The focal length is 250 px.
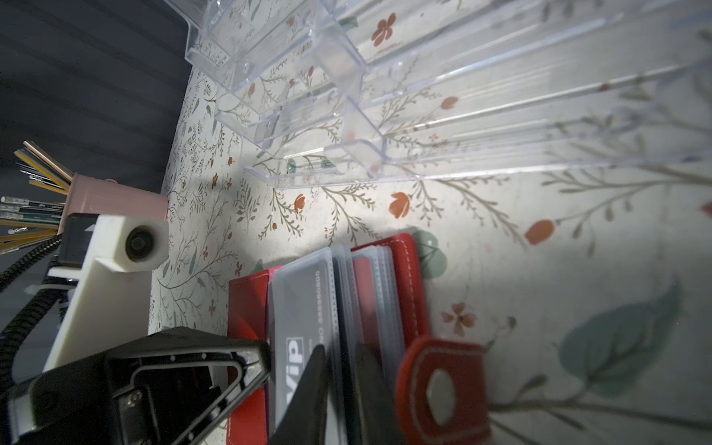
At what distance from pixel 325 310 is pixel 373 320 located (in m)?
0.019

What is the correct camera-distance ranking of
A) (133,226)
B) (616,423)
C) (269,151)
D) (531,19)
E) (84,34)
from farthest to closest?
(84,34) > (269,151) > (133,226) > (531,19) > (616,423)

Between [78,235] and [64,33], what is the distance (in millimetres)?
530

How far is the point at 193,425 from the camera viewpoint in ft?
0.381

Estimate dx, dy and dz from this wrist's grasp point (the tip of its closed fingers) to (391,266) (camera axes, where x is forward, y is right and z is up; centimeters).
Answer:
(0.4, 1.8, 3.3)

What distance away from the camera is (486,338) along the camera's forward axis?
83 mm

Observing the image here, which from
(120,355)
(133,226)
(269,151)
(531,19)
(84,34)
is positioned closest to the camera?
(531,19)

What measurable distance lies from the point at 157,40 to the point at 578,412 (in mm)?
734

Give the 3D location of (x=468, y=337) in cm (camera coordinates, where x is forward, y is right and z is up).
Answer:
(8.7, 4.3, -3.9)

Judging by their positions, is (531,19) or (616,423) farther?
(531,19)

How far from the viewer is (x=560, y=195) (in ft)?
0.252

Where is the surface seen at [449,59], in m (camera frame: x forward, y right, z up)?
(0.111, 0.046, 0.066)

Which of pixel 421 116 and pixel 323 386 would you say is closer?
pixel 323 386

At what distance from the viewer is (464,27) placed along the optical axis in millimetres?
108

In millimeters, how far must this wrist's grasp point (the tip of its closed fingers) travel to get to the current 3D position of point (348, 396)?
12

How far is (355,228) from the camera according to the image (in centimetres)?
13.0

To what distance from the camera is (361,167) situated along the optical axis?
13.4cm

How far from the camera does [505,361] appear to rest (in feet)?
0.257

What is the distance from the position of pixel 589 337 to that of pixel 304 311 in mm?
92

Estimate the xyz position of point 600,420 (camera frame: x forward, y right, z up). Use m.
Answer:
(0.063, 0.065, -0.048)

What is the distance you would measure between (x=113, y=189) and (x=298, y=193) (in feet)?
1.218

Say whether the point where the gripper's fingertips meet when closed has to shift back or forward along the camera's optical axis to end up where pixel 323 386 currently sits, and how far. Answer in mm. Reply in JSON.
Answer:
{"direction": "back", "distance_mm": 19}

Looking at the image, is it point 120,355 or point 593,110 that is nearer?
point 593,110

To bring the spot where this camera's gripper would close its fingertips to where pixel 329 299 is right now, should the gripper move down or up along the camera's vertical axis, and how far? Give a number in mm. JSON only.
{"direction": "up", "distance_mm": 21}

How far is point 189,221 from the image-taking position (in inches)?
12.75

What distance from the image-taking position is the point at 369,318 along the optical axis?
93 millimetres

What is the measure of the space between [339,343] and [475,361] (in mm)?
45
